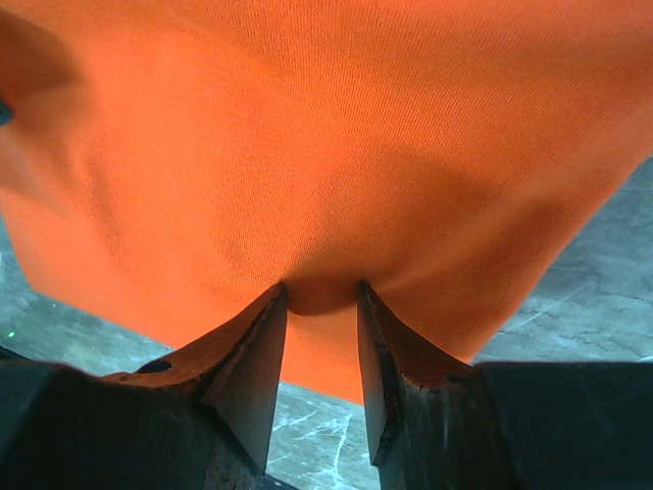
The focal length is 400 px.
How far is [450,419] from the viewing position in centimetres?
4.2

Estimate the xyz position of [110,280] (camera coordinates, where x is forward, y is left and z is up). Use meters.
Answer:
(0.178, 0.100, -0.017)

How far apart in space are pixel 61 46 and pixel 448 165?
0.397 feet

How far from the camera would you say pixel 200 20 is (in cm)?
10.4

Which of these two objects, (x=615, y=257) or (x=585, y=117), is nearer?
(x=585, y=117)

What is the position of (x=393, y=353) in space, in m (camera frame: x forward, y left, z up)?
(0.083, -0.012, -0.023)

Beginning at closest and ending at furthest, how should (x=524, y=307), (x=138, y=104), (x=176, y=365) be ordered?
(x=176, y=365) → (x=138, y=104) → (x=524, y=307)

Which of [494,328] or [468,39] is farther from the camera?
[494,328]

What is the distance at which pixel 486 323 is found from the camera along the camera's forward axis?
0.14 metres

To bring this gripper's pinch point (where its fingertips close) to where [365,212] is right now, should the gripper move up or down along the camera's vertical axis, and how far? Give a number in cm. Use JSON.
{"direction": "up", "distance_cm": 2.8}

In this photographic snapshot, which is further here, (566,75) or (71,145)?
(71,145)

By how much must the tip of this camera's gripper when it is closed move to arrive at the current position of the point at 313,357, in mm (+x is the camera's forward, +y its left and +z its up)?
(26, 4, -32)

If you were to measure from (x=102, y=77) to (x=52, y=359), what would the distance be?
0.33m

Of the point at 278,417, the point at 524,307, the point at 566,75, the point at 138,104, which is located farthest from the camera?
the point at 278,417

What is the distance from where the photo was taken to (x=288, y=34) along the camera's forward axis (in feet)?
0.33

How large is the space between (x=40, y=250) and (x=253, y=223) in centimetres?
11.6

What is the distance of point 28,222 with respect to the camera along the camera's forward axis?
0.17 m

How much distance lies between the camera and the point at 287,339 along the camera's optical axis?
0.563 ft

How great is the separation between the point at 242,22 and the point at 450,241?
8.5 cm

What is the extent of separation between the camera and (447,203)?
0.12 meters

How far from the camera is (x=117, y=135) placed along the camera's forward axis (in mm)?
135

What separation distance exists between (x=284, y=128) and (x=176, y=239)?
0.218 ft

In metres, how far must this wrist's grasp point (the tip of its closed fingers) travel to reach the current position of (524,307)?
0.08

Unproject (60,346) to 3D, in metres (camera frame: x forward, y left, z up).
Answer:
(0.332, 0.229, -0.087)

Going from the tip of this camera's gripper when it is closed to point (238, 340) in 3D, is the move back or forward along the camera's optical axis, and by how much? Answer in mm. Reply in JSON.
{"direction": "back", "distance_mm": 57}

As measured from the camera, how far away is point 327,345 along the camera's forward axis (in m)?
0.17

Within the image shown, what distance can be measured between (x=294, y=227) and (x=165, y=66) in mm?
61
